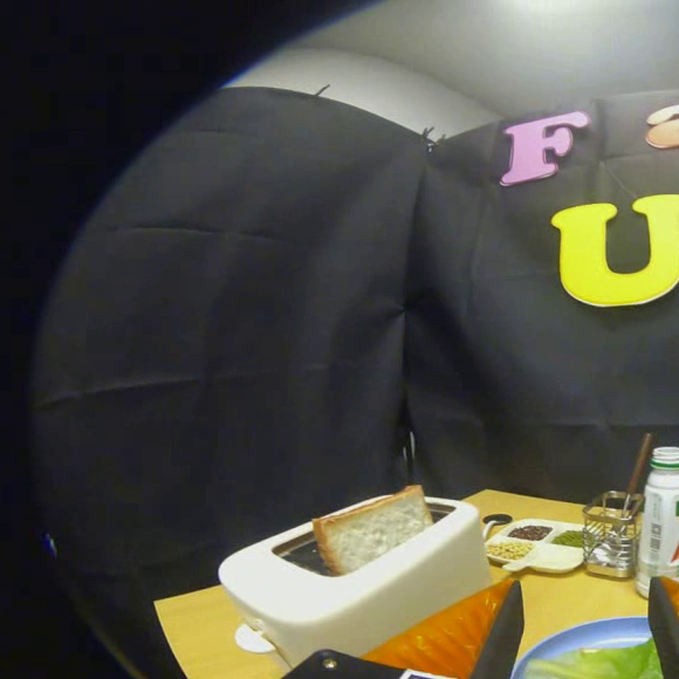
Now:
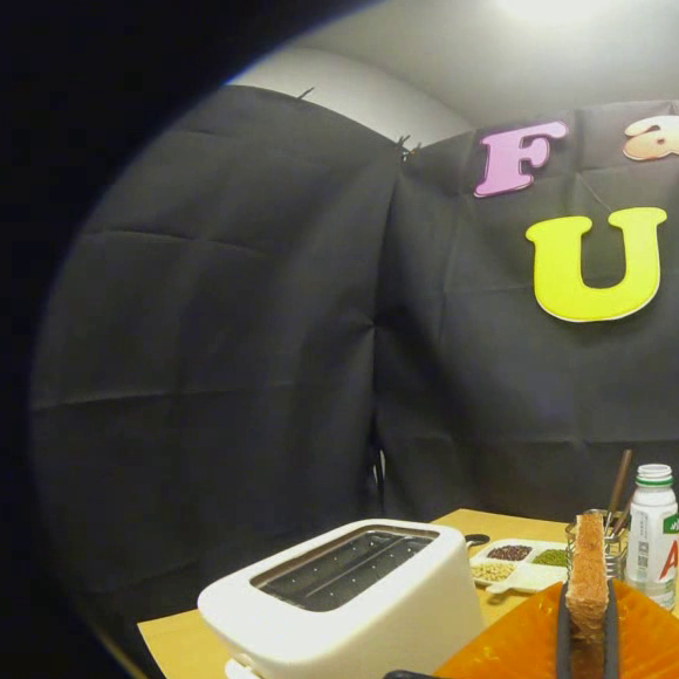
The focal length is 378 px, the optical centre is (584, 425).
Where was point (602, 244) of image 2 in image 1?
[627, 230]
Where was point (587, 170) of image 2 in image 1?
[610, 158]
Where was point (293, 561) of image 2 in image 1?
[314, 532]
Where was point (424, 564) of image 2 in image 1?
[437, 536]
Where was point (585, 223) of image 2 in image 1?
[610, 209]
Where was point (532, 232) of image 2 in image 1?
[557, 219]
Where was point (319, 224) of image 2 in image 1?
[345, 214]
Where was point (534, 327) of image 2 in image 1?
[560, 311]
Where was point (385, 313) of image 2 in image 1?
[414, 298]
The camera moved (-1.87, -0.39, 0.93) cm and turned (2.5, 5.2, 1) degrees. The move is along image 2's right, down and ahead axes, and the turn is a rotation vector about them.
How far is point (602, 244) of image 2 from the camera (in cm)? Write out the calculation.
Match in image 1: (627, 230)
Lens distortion: too large to triangulate
Depth ≈ 73.7 cm
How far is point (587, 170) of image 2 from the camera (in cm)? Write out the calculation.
Match in image 1: (610, 158)
Lens distortion: too large to triangulate
Depth ≈ 73.5 cm
